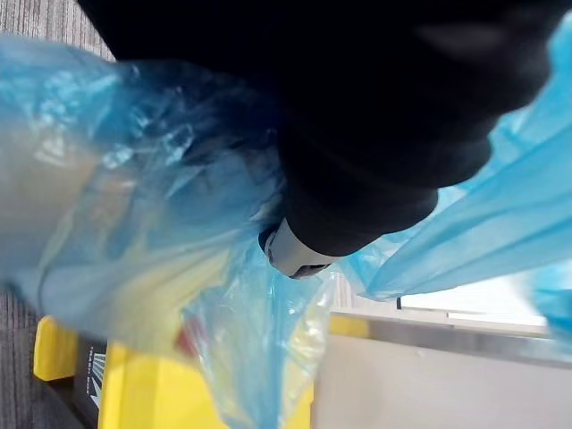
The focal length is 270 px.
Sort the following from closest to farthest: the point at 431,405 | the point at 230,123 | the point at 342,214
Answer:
the point at 342,214, the point at 230,123, the point at 431,405

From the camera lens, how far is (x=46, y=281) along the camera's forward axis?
14.0cm

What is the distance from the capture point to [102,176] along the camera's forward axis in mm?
113

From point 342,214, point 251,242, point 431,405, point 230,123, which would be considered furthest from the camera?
point 431,405

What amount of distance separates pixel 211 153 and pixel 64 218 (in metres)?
0.073

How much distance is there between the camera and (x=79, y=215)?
119 mm

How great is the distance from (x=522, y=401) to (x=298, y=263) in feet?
1.370

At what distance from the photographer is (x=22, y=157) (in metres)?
0.104

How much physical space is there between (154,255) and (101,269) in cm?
3.0

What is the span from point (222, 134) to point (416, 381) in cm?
45.0

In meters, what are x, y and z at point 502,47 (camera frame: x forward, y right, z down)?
(0.039, 0.030, -0.025)

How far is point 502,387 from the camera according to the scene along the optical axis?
13.66 inches

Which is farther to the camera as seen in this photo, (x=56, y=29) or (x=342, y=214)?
(x=56, y=29)

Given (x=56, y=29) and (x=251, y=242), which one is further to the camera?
(x=56, y=29)

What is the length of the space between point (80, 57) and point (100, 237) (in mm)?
74

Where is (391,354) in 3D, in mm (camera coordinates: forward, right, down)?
(425, 151, 204)

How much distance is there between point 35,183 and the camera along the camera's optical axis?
0.358ft

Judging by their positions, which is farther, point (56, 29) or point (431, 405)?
point (56, 29)

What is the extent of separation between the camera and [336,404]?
1.536 ft

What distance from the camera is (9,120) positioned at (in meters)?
0.098

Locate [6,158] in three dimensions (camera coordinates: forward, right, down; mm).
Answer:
(103, -111, -25)

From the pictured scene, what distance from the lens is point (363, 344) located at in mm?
449
